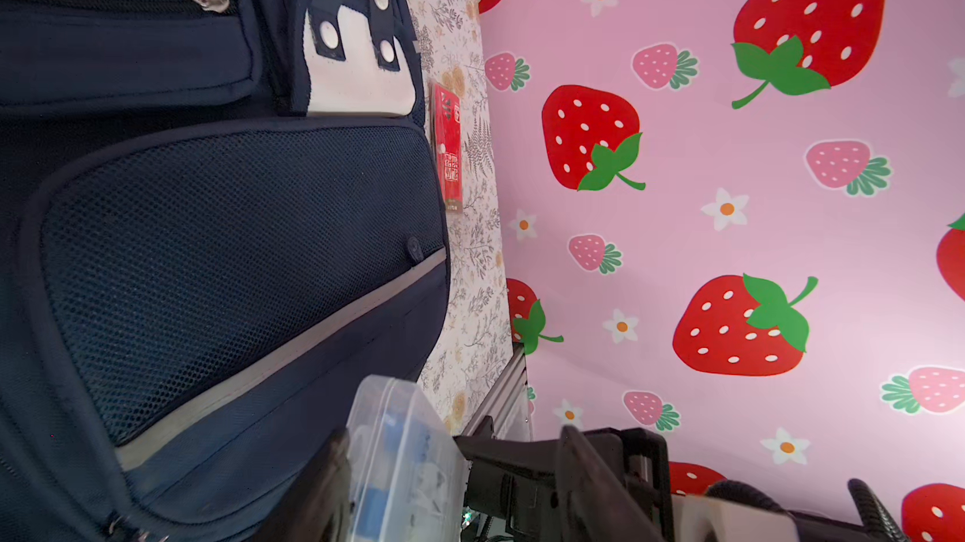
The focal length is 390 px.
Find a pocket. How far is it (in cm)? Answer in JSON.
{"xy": [233, 254], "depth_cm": 17.4}
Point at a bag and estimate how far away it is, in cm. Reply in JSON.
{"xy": [183, 223], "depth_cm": 15.7}
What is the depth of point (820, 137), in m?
0.557
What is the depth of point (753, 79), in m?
0.581
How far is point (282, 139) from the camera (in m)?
0.195
